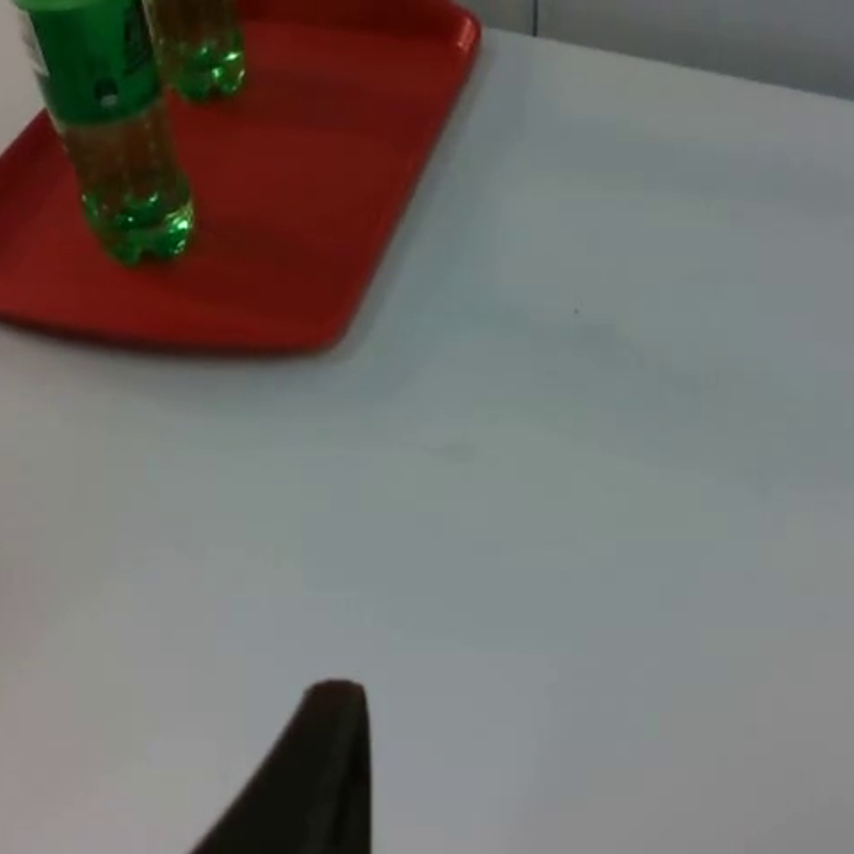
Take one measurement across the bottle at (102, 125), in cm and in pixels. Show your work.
Real size ≈ 5.5 cm
Edges: (61, 136), (165, 111)
Apparent size = √((165 - 61)² + (136 - 111)²) = 107 px
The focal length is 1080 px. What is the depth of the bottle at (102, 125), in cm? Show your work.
Distance = focal length · real size / apparent size = 1080 · 5.5 / 107 = 55.5 cm
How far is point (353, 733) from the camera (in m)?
0.10
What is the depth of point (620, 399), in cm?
54.0
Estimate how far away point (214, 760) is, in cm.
42.4
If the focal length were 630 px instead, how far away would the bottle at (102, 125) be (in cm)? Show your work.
Distance = focal length · real size / apparent size = 630 · 5.5 / 107 = 32.4 cm
